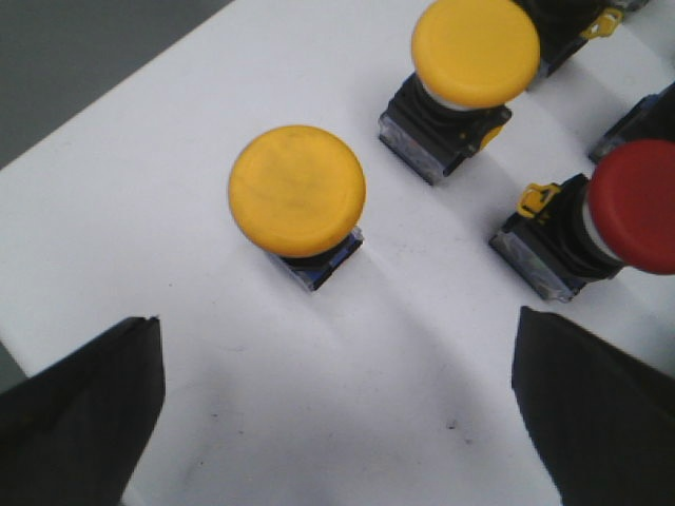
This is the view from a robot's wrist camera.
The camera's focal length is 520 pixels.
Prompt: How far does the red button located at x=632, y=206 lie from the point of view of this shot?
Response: Approximately 14.0 centimetres.

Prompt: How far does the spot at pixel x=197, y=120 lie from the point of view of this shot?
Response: Approximately 22.3 centimetres.

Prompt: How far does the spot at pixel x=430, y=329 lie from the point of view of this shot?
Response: Approximately 20.5 centimetres.

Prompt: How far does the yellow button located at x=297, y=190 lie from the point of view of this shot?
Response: Approximately 14.0 centimetres.

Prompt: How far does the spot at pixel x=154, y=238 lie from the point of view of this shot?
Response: Approximately 21.0 centimetres.

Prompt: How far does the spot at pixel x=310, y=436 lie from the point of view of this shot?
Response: Approximately 19.4 centimetres.

